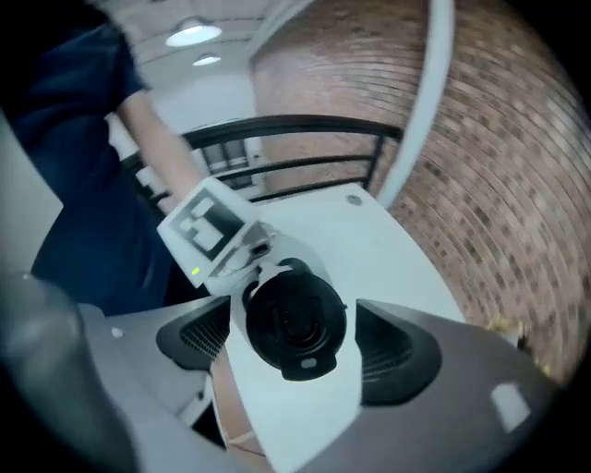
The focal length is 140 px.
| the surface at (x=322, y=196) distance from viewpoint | 49.3 centimetres. |
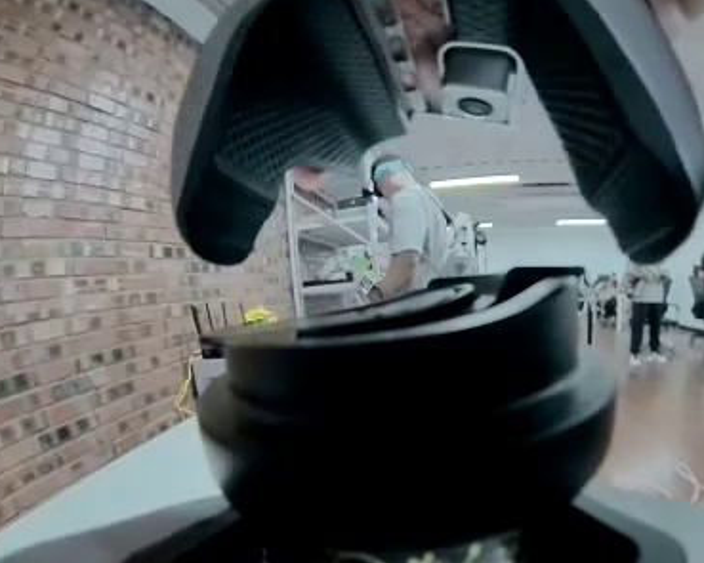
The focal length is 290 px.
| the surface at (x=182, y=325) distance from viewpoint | 113.3 centimetres. |
